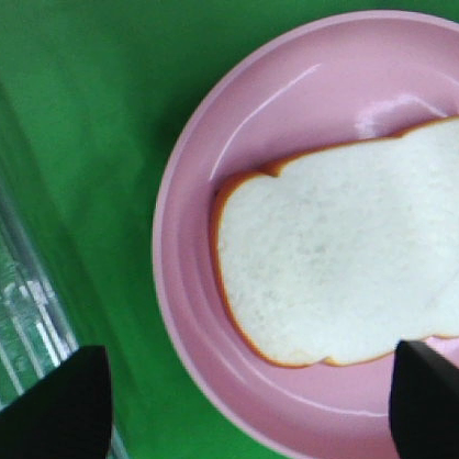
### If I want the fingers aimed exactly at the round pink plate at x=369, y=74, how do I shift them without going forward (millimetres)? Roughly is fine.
58 to the right, 54 up

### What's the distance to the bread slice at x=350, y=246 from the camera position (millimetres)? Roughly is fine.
243

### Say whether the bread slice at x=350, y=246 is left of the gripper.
No

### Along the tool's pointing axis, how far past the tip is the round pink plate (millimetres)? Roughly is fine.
162

